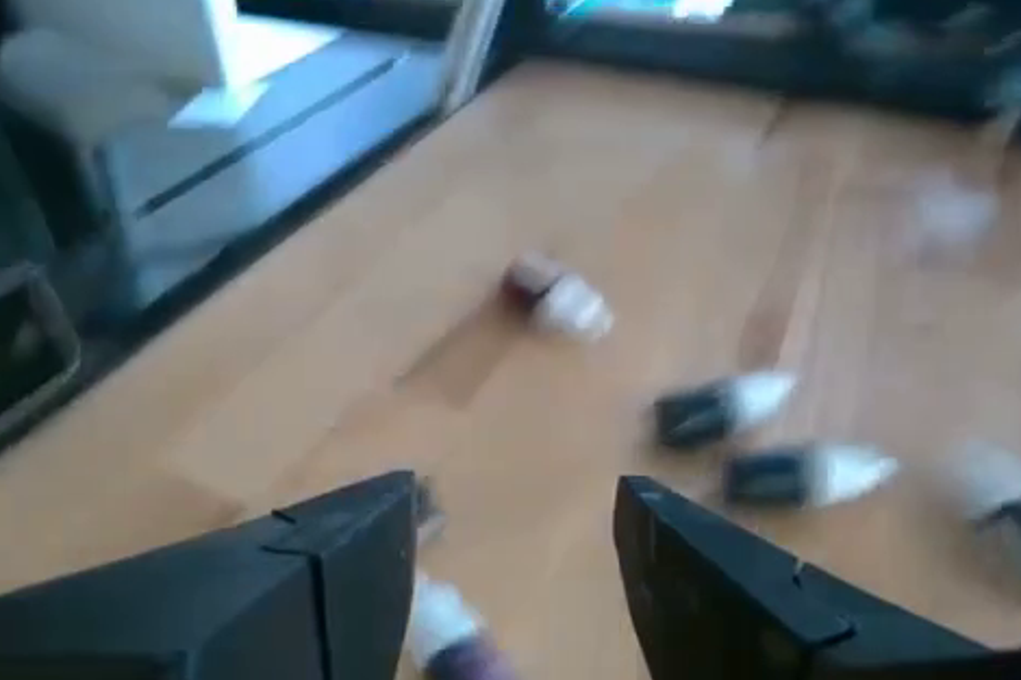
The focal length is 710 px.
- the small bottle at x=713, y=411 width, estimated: 1.8 centimetres
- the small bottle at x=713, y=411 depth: 22.8 centimetres
